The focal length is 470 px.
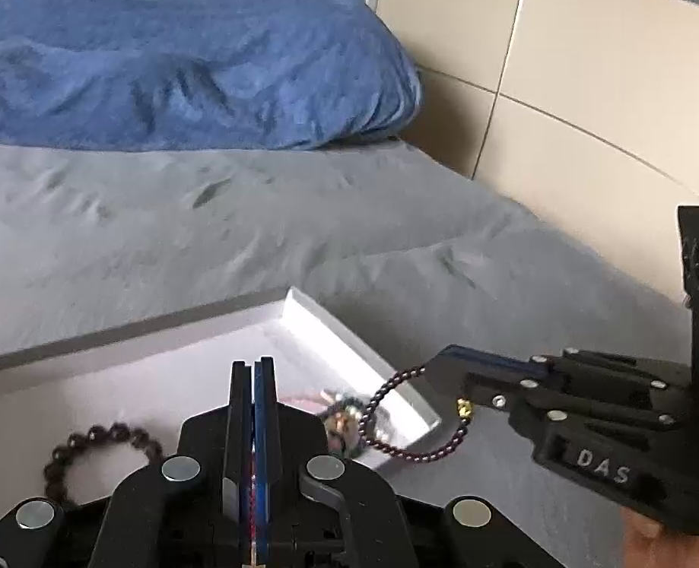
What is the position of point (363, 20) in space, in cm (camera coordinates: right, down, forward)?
(6.3, -65.9, 105.2)

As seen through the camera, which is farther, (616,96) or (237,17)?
(616,96)

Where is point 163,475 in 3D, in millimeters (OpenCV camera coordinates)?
(-32, 35, 75)

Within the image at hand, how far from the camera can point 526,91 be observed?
4.626 feet

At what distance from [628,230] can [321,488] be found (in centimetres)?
142.2

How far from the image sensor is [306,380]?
1.233 feet

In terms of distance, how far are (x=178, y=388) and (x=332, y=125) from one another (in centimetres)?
78.5

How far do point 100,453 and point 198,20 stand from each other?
40.15 inches

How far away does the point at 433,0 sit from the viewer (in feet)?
5.331

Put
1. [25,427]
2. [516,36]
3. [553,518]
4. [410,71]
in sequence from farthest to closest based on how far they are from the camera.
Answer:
[516,36]
[410,71]
[553,518]
[25,427]

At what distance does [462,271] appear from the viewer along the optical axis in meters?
0.632

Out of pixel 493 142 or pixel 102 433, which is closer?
pixel 102 433

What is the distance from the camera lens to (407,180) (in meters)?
0.932

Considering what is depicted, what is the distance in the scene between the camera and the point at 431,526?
0.255 feet

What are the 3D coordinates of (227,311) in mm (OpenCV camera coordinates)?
(-103, 24, 385)

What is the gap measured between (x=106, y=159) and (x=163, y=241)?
334mm

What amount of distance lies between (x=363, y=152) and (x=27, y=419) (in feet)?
3.034

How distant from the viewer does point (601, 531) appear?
11.83 inches

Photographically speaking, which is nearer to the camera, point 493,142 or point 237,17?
point 237,17

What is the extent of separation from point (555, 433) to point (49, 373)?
1.050 ft

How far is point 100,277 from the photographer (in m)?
0.419

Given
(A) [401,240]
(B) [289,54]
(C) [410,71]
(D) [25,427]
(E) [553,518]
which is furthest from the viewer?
(C) [410,71]

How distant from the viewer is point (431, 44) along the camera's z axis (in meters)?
1.688
